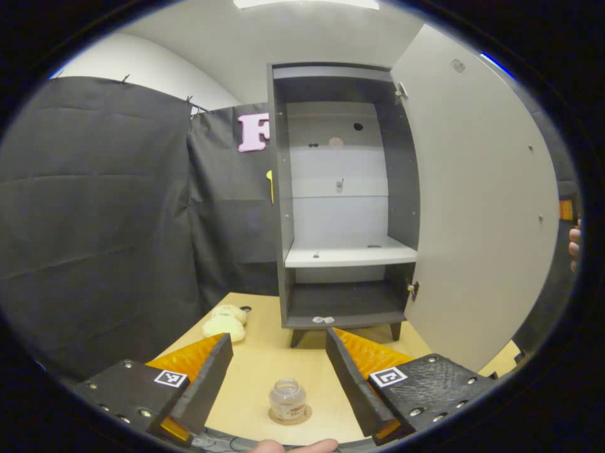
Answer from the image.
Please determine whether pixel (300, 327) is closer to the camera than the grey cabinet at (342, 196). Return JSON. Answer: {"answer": true}
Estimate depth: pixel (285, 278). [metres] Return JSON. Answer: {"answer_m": 0.452}
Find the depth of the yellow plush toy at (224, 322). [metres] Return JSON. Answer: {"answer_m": 0.495}
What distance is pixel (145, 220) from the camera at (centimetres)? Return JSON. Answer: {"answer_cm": 71.1}
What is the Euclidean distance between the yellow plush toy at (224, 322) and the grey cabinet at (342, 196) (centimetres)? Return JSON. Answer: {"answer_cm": 58.5}
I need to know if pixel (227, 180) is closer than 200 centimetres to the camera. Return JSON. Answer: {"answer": true}
